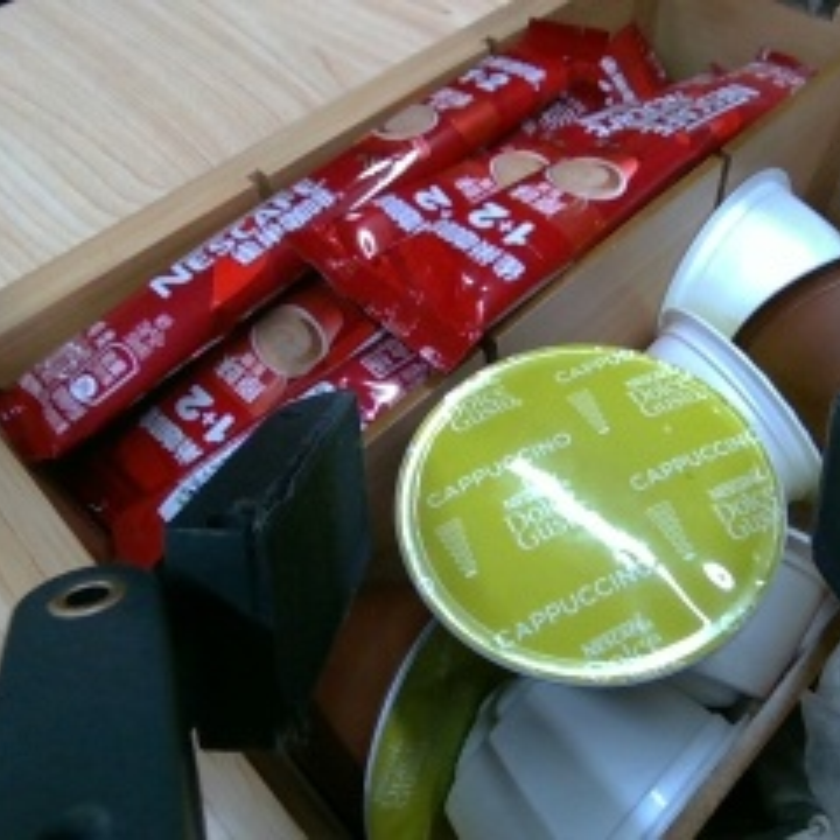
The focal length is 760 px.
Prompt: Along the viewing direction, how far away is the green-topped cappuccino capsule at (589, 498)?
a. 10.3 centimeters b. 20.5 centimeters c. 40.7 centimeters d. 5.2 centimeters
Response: a

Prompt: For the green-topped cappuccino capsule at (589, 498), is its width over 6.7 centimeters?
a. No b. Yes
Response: a

